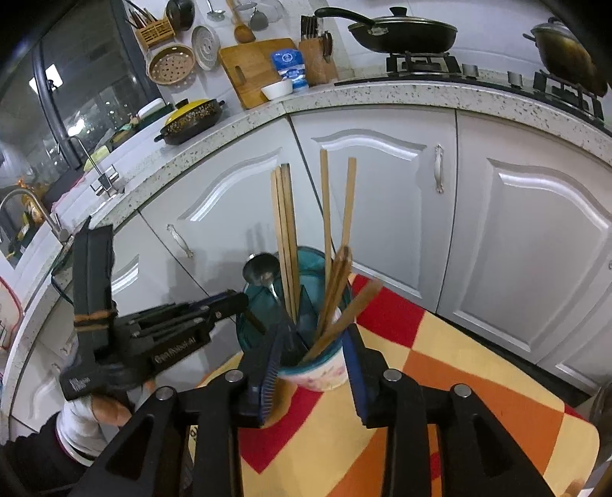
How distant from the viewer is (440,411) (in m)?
0.060

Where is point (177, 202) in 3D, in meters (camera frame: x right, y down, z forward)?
(-0.297, -0.159, 0.462)

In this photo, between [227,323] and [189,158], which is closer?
[189,158]

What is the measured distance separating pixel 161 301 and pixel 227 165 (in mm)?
384

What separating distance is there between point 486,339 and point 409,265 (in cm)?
38.9

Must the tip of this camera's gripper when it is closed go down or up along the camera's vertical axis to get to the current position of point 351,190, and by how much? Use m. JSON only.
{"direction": "up", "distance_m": 0.097}

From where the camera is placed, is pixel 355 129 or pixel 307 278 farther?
pixel 355 129

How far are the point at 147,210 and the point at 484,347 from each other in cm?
65.4

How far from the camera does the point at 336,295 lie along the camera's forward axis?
0.146 metres

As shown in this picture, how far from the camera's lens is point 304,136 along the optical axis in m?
0.591

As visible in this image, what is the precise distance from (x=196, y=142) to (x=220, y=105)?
530mm

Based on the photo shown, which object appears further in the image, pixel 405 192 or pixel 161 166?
pixel 405 192

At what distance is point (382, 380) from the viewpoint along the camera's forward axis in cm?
7.6

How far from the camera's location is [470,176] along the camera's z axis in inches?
13.70

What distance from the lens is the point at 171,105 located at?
2.358ft

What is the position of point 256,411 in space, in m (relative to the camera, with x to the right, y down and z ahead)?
(-0.016, 0.044, 0.063)

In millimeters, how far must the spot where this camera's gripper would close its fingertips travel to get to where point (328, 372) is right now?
99

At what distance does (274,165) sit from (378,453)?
0.671 m

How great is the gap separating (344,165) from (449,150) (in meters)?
0.298

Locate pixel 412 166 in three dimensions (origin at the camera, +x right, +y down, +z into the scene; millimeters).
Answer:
(225, -226, 434)

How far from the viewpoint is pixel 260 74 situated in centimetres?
63.0

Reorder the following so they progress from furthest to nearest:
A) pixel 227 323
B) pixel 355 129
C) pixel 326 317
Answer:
pixel 227 323
pixel 355 129
pixel 326 317

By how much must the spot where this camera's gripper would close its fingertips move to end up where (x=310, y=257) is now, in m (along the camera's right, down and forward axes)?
(0.001, -0.051, 0.112)

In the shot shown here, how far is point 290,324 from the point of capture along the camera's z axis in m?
0.265

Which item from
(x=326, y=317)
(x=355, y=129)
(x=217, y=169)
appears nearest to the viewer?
(x=326, y=317)

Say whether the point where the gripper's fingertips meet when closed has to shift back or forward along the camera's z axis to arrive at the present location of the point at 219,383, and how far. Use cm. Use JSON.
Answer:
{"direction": "back", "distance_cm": 5.8}

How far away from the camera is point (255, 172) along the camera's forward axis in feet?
1.890
